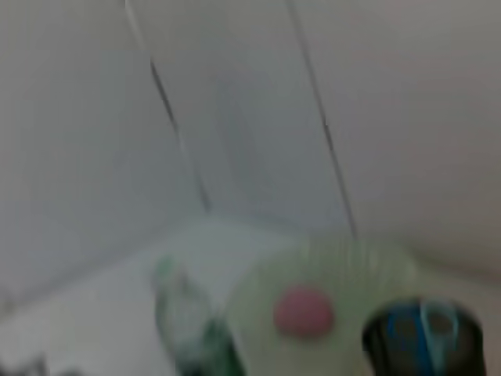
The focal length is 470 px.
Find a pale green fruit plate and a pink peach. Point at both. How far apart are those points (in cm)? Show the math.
Pale green fruit plate: pixel (369, 263), depth ≈ 57.4 cm
Pink peach: pixel (303, 311), depth ≈ 50.3 cm
Offset in the image plane ≈ 9.5 cm
Depth offset = 57.4 - 50.3 = 7.1 cm
Straight-line distance = √(offset in the image plane² + depth offset²) = √(9.5² + 7.1²) = 11.9 cm
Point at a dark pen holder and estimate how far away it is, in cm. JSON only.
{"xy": [390, 359], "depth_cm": 33.2}
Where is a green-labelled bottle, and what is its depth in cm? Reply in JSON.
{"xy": [191, 328], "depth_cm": 39.8}
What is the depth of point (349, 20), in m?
0.487
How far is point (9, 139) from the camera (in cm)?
74.0
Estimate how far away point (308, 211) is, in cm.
72.8
